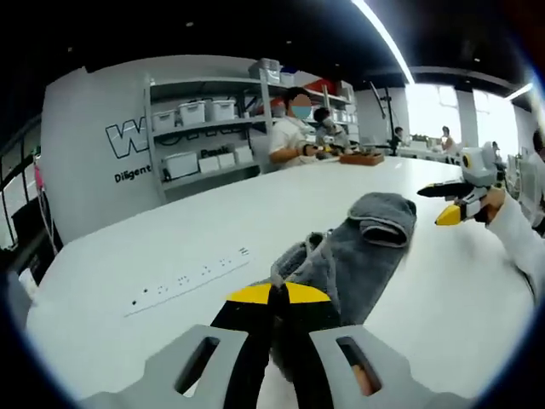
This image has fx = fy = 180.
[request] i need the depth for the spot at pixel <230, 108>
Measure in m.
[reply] The depth is 1.871m.
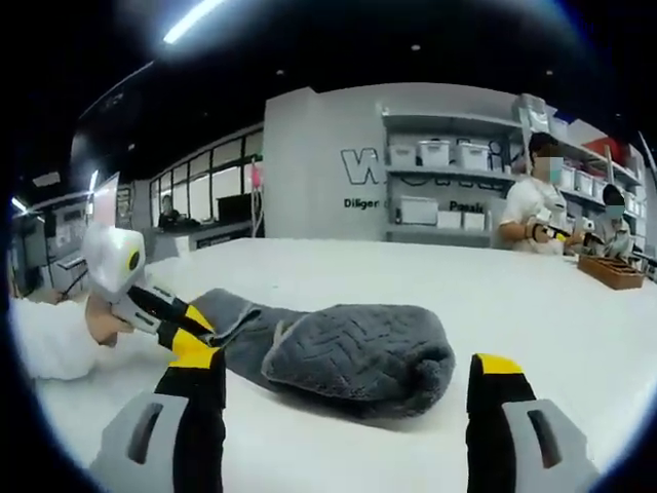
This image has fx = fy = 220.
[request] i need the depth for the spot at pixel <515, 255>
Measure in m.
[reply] The depth is 0.691m.
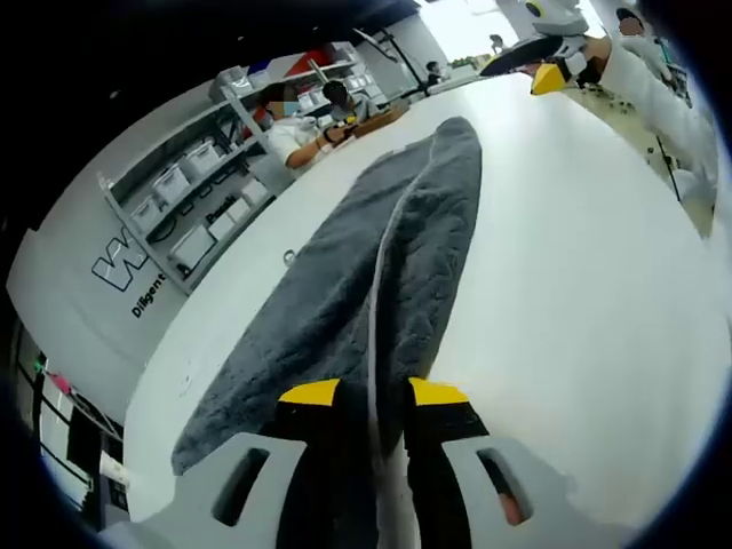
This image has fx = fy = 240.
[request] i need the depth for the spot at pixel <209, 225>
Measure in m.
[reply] The depth is 2.170m.
